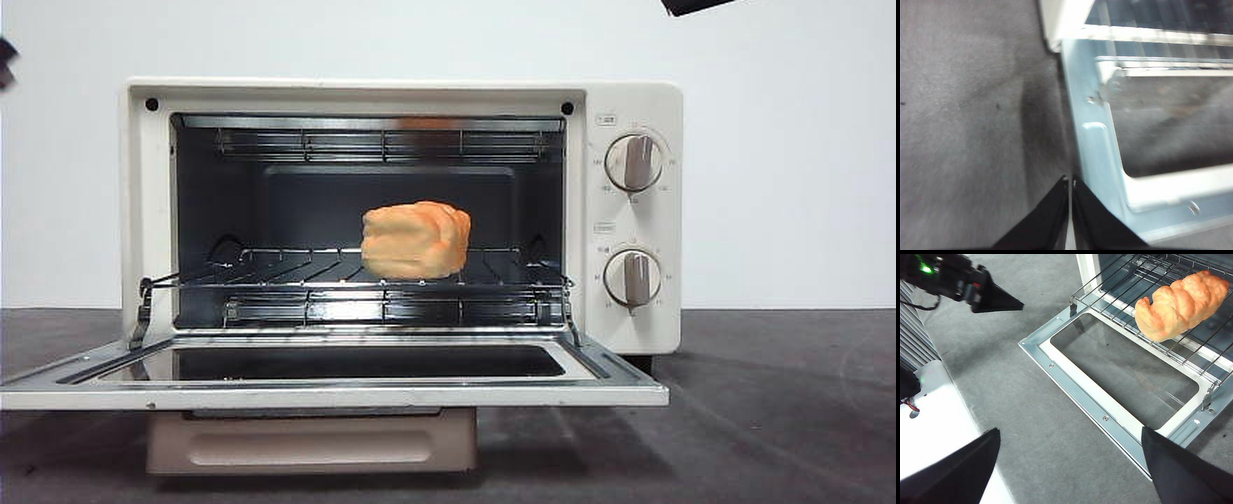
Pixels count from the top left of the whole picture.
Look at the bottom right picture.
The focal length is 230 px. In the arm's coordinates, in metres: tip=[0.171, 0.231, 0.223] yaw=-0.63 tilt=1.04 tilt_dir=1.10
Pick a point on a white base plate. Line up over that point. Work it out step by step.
White base plate: at (936, 426)
Spot straight below the gripper: (1114, 503)
Error right in the image ~ -0.279 m
Error up in the image ~ 0.122 m
Image right, in the arm's axes = (cos(yaw), sin(yaw)) = (cos(-0.63), sin(-0.63)) = (0.808, -0.589)
Image up, in the arm's axes = (-sin(yaw), cos(yaw)) = (0.589, 0.808)
Move = error right * image right + error up * image up = -0.279 * (0.808, -0.589) + 0.122 * (0.589, 0.808) = (-0.154, 0.263) m
Goal = tip + move = (0.171, 0.231) + (-0.154, 0.263) = (0.017, 0.494) m
Distance to move = sqrt((-0.154)**2 + 0.263**2) = 0.305 m
Lined up before the move (within 0.02 m)? 0.305 >= 0.02, so no
